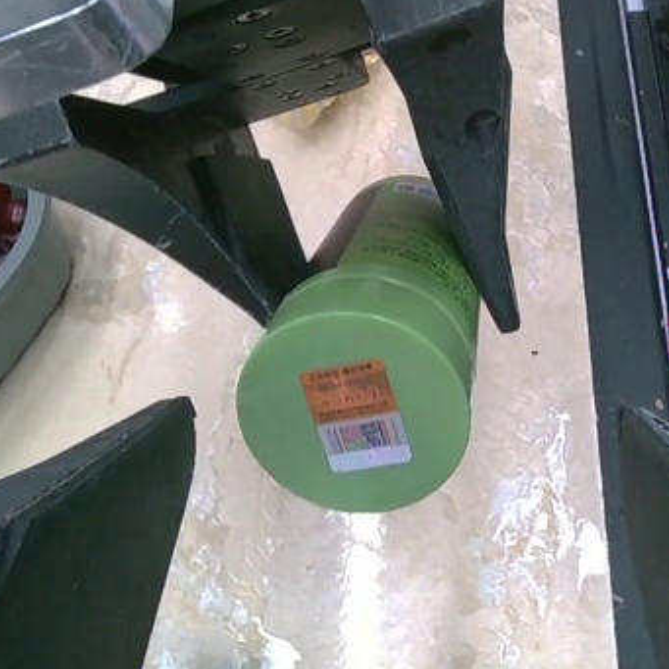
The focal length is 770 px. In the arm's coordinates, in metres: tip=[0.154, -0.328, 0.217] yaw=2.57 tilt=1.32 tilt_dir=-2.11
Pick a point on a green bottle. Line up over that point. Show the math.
Green bottle: at (360, 375)
Spot straight below the gripper: (411, 443)
Offset right in the image ≈ -0.009 m
Offset up in the image ≈ 0.011 m
Image right, in the arm's axes = (cos(yaw), sin(yaw)) = (cos(2.57), sin(2.57)) = (-0.841, 0.541)
Image up, in the arm's axes = (-sin(yaw), cos(yaw)) = (-0.541, -0.841)
Move = offset right × image right + offset up × image up = -0.009 × (-0.841, 0.541) + 0.011 × (-0.541, -0.841) = (0.002, -0.014) m
Target = tip + move = (0.154, -0.328) + (0.002, -0.014) = (0.156, -0.342) m
Length of the move = √(0.002² + (-0.014)²) = 0.014 m
Already lined up (within 0.02 m)? 0.014 < 0.02, so yes
